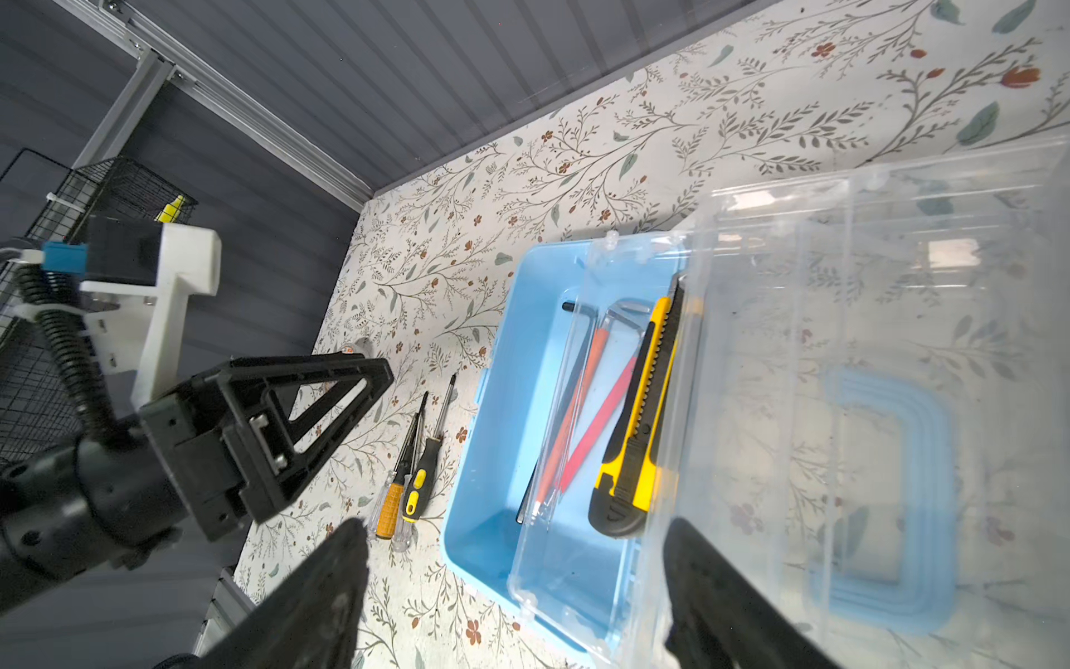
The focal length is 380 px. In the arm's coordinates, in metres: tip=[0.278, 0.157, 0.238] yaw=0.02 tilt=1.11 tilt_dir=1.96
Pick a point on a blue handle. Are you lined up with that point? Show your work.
Blue handle: pixel (892, 493)
Where the gripper would land, going straight down: (709, 549)
Offset right in the image ≈ 0.105 m
Offset up in the image ≈ 0.025 m
Image right, in the arm's axes = (cos(yaw), sin(yaw)) = (cos(0.02), sin(0.02)) = (1.000, 0.020)
Image up, in the arm's axes = (-sin(yaw), cos(yaw)) = (-0.020, 1.000)
Move = offset right · image right + offset up · image up = 0.105 · (1.000, 0.020) + 0.025 · (-0.020, 1.000) = (0.104, 0.027) m
Target = tip + move = (0.278, 0.157) + (0.104, 0.027) = (0.382, 0.184) m
Distance to move = √(0.104² + 0.027²) = 0.107 m
Lined up (within 0.02 m)? 0.107 ≥ 0.02, so no
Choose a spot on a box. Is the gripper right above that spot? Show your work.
Box: pixel (491, 405)
Where the gripper would land, going straight down: (709, 549)
Offset right in the image ≈ -0.144 m
Offset up in the image ≈ 0.108 m
Image right, in the arm's axes = (cos(yaw), sin(yaw)) = (cos(0.02), sin(0.02)) = (1.000, 0.020)
Image up, in the arm's axes = (-sin(yaw), cos(yaw)) = (-0.020, 1.000)
Move = offset right · image right + offset up · image up = -0.144 · (1.000, 0.020) + 0.108 · (-0.020, 1.000) = (-0.146, 0.105) m
Target = tip + move = (0.278, 0.157) + (-0.146, 0.105) = (0.132, 0.262) m
Distance to move = √((-0.146)² + 0.105²) = 0.180 m
Lined up (within 0.02 m)? 0.180 ≥ 0.02, so no
